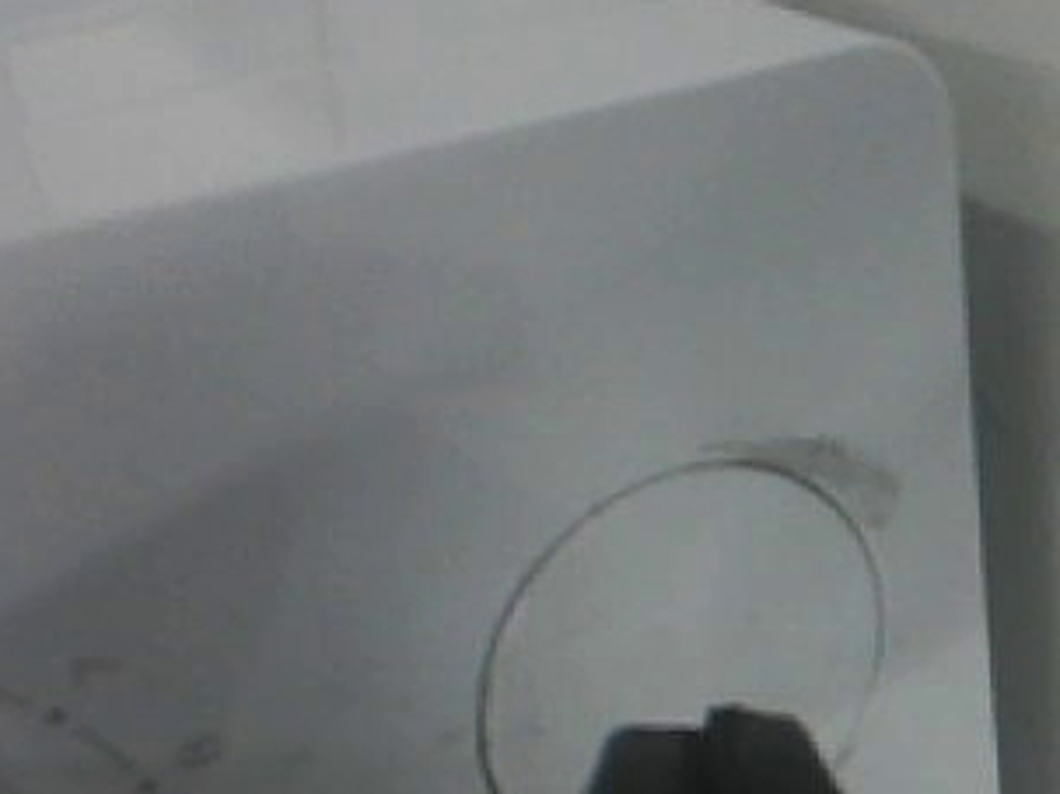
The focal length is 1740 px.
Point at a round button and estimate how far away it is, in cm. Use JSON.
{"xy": [708, 585], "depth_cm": 13.3}
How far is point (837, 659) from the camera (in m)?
0.141
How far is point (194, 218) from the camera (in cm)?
11.0
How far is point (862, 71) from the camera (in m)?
0.130
